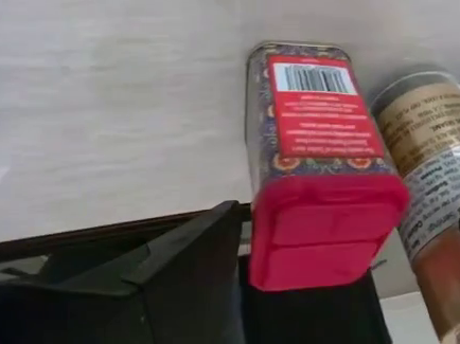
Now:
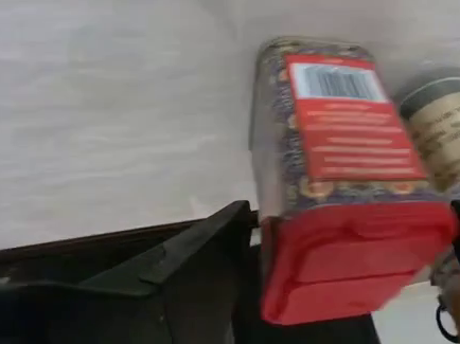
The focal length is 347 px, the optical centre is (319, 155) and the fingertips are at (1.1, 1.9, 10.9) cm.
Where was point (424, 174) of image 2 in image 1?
[381, 152]
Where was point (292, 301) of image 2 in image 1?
[273, 264]
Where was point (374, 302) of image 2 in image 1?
[352, 269]
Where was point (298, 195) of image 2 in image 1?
[271, 168]
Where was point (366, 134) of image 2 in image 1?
[333, 120]
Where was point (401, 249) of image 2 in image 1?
[360, 215]
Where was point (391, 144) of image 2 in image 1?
[355, 128]
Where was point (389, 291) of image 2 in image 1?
[362, 258]
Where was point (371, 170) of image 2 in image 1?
[335, 149]
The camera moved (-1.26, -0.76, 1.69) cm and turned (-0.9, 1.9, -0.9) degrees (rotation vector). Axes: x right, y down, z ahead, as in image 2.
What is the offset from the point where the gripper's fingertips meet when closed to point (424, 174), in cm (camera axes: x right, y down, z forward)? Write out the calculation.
Match in image 1: (381, 152)
Lens distortion: small
Corrected for the turn = (381, 152) rotated by (0.9, -1.9, 0.9) degrees = (369, 147)
Parallax in x = 369 − 424 = -55 px
Pixels from centre = 369 − 319 = 50 px
Depth = (focal length × move right − pixels from centre × move ahead) ÷ parallax = (347 × (-1.26) − 50 × 1.69) ÷ (-55) = (-437.22 − 84.5) ÷ (-55) = -521.72 ÷ (-55) = 9.5 cm
Right of the camera = (x − centre x) × depth ÷ focal length = (424 − 319) × 9.5 ÷ 347 = 2.9 cm
Down from the camera = (y − centre y) × depth ÷ focal length = (174 − 155) × 9.5 ÷ 347 = 0.5 cm
Offset = (right, down, depth) − fingertips = (2.9, 0.5, 9.5) − (1.1, 1.9, 10.9) = (1.8, -1.4, -1.4) cm
Would the fingertips close on that exact spot? maybe
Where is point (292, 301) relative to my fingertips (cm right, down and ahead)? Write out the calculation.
Match in image 1: (273, 264)
Lens distortion: small
Corrected for the turn = (273, 264) rotated by (0.9, -1.9, 0.9) degrees = (260, 258)
Parallax in y = 258 − 301 = -43 px
Pixels from centre = 258 − 155 = 103 px
Depth = (focal length × move down − pixels from centre × move ahead) ÷ parallax = (347 × (-0.76) − 103 × 1.69) ÷ (-43) = (-263.72 − 174.07) ÷ (-43) = -437.79 ÷ (-43) = 10.2 cm
Right of the camera = (x − centre x) × depth ÷ focal length = (292 − 319) × 10.2 ÷ 347 = -0.8 cm
Down from the camera = (y − centre y) × depth ÷ focal length = (301 − 155) × 10.2 ÷ 347 = 4.3 cm
Offset = (right, down, depth) − fingertips = (-0.8, 4.3, 10.2) − (1.1, 1.9, 10.9) = (-1.9, 2.4, -0.7) cm
Would the fingertips close on that exact spot? no
